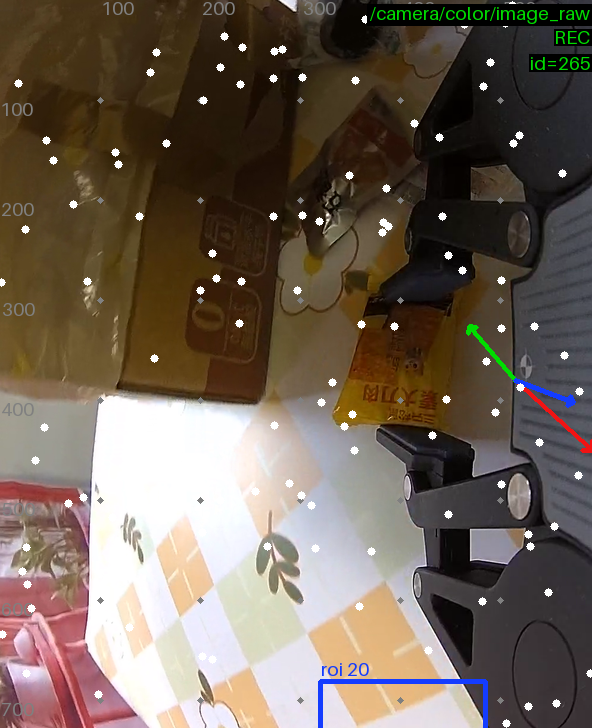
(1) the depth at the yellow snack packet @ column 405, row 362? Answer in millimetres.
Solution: 146 millimetres
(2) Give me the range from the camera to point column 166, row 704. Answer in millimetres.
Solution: 260 millimetres
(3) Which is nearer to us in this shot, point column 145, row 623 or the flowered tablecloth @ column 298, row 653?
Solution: The flowered tablecloth @ column 298, row 653
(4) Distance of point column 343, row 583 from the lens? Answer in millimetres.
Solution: 179 millimetres
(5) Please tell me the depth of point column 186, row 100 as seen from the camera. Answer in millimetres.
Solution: 191 millimetres
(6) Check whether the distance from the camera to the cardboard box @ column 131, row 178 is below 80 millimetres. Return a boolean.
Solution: False
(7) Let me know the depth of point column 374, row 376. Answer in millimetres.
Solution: 148 millimetres
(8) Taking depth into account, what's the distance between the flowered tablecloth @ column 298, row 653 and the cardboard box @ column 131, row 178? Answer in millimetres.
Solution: 237 millimetres
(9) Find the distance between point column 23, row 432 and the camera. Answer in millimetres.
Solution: 1314 millimetres
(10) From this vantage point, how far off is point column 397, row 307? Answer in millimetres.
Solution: 151 millimetres
